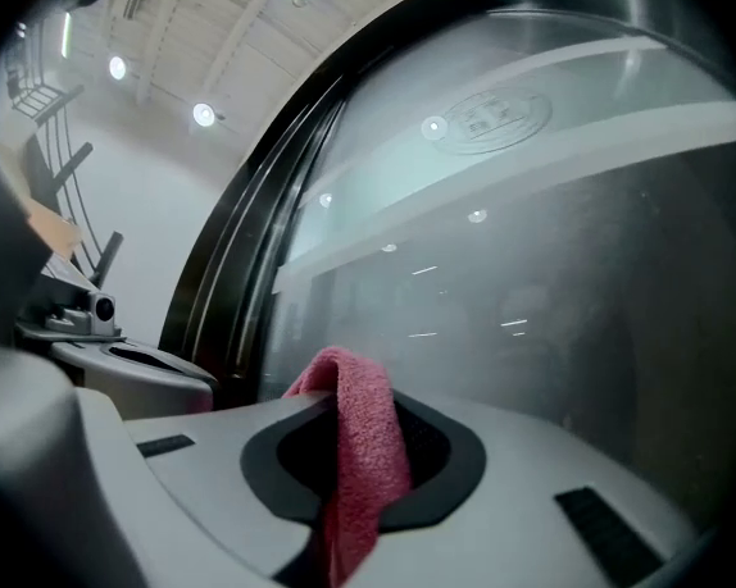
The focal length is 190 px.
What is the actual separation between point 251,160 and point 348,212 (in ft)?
5.504

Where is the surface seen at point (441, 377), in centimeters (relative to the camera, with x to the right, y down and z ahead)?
(4.2, 4.9, 10.4)

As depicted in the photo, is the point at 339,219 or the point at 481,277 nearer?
the point at 481,277

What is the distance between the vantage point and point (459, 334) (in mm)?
105

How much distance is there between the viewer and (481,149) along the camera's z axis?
0.414 ft

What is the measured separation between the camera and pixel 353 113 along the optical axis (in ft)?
1.397

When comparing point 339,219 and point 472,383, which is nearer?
point 472,383

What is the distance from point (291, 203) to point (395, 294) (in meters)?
0.342

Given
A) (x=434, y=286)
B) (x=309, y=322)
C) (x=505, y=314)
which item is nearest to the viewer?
(x=505, y=314)

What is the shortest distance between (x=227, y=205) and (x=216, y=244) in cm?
30.6

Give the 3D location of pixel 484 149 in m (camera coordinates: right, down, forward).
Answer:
(0.098, -0.122, 0.124)

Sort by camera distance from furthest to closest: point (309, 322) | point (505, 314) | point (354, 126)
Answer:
point (354, 126)
point (309, 322)
point (505, 314)

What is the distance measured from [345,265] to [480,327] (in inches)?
5.52

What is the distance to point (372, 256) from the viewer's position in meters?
0.175

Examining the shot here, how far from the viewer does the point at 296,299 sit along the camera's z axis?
0.246 m

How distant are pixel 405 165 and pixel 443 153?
4.5cm

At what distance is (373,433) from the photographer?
63mm

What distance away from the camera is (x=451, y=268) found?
12.0cm

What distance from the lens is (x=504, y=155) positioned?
110 mm

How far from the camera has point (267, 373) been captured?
24.3 centimetres

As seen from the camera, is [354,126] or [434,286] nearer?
[434,286]

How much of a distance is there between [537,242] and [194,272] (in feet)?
4.561

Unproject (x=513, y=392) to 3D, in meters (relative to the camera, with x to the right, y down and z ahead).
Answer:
(0.071, 0.049, 0.076)
